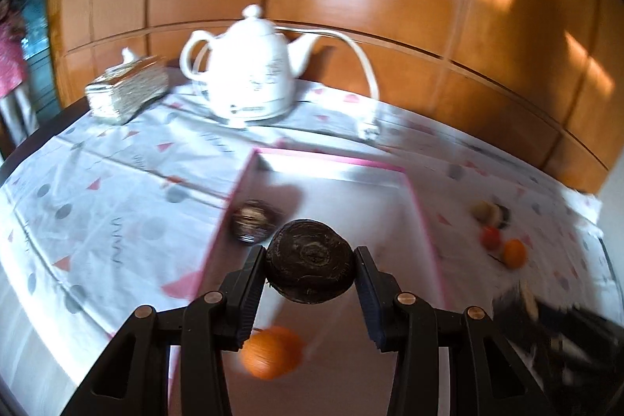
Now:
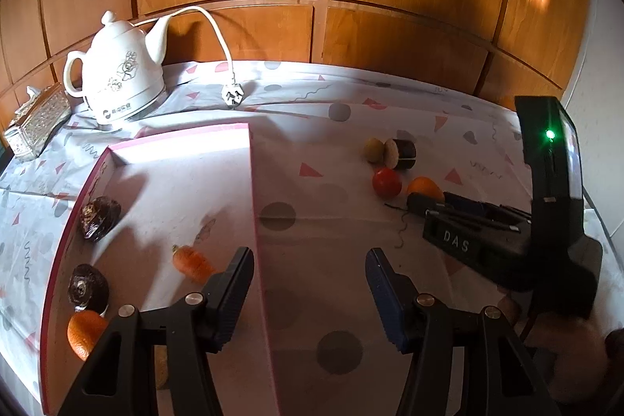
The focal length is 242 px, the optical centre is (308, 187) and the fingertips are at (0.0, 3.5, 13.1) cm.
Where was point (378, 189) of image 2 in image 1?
[485, 242]
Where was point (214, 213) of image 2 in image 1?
[384, 243]
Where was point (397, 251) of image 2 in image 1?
[497, 290]
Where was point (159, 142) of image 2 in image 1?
[314, 160]
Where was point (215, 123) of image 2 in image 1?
[362, 157]
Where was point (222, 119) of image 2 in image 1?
[369, 154]
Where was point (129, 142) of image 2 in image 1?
[279, 151]
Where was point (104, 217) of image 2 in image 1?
[275, 225]
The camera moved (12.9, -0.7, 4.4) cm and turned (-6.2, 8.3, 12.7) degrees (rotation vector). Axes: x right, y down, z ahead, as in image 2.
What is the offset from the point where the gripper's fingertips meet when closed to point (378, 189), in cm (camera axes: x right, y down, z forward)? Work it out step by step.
Match in image 1: (485, 242)
Lens distortion: too large to triangulate
Depth by eye: about 22.9 cm
Right of the camera: about 6.8 cm
Down from the camera: about 0.1 cm
Offset = (right, down, depth) - fingertips = (6.8, 0.1, 22.9) - (0.0, 3.5, 13.1) = (6.8, -3.4, 9.8) cm
Would the fingertips close on that exact spot? no
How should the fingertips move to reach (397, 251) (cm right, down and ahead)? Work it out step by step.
Match in image 1: (497, 290)
Lens distortion: too large to triangulate
Depth by eye: about 19.0 cm
Right of the camera: about 7.6 cm
Down from the camera: about 5.4 cm
Offset = (right, down, depth) - fingertips = (7.6, 5.4, 19.0) - (0.0, 3.5, 13.1) = (7.6, 1.9, 5.9) cm
Would the fingertips close on that exact spot? no
